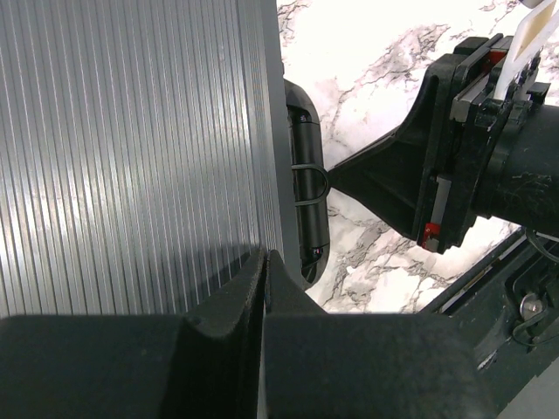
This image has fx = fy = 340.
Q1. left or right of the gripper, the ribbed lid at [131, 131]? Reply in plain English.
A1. Left for the ribbed lid at [131, 131].

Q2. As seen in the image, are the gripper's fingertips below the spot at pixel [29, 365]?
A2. No.

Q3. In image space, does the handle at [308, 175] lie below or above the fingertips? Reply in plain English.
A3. In the shot, the handle at [308, 175] is above the fingertips.

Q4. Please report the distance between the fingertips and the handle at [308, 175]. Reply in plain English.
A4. About 0.106m from the handle at [308, 175].

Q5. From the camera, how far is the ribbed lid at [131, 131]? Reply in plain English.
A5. Approximately 0.130m.

